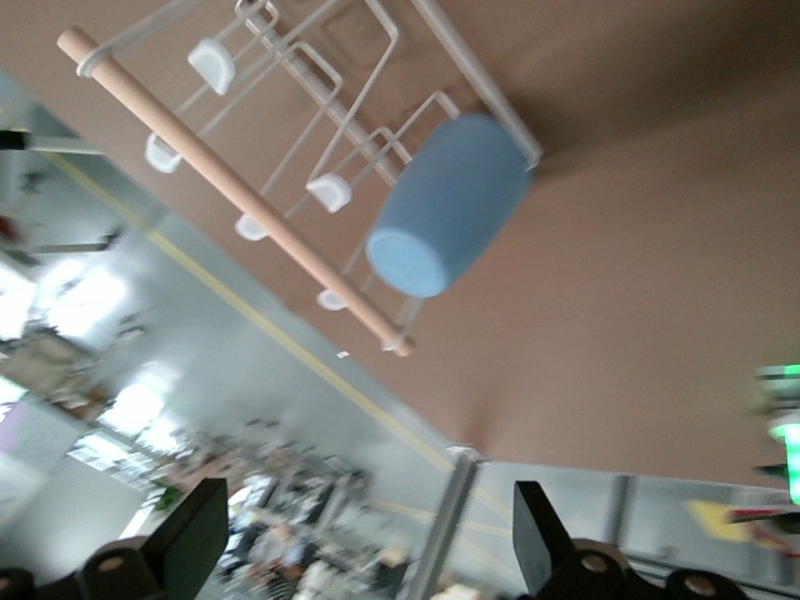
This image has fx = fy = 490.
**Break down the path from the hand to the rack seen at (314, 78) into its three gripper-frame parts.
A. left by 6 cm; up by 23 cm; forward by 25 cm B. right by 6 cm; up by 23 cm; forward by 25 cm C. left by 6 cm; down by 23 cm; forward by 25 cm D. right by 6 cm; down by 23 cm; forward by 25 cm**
A.

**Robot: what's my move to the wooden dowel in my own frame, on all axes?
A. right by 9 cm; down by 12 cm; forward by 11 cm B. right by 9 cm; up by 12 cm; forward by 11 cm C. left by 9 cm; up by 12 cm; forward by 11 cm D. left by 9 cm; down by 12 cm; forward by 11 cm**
C.

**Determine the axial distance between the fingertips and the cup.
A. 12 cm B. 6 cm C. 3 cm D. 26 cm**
A.

